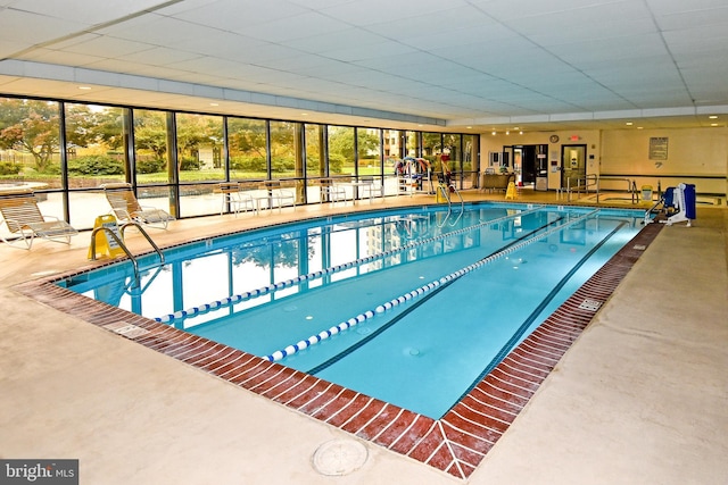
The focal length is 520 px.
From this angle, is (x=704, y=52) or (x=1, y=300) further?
(x=704, y=52)

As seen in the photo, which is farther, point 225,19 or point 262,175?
point 262,175

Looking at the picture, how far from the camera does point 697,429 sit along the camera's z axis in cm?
234

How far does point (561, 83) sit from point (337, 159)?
783 centimetres

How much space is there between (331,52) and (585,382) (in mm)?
4326

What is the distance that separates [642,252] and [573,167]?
469 inches

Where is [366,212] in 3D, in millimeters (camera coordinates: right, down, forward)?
(67, -698, 12242)

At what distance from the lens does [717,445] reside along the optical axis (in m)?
2.21

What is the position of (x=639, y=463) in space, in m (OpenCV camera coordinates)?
(1.10, 0.89, 2.07)

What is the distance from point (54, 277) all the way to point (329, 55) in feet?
12.6

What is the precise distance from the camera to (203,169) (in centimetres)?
1157

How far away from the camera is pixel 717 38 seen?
16.8 ft

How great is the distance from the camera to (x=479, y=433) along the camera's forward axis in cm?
238

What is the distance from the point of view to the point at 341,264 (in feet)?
23.4

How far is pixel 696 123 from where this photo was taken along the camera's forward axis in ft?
46.7

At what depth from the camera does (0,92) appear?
25.2 feet

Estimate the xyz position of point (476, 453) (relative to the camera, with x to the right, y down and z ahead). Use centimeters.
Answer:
(48, 90, 220)

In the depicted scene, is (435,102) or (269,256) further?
(435,102)

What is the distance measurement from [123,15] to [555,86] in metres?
6.93

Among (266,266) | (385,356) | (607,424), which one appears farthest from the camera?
(266,266)

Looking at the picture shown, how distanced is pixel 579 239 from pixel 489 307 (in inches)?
182

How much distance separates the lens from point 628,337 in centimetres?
358

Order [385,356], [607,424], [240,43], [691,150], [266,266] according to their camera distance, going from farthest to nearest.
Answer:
[691,150], [266,266], [240,43], [385,356], [607,424]
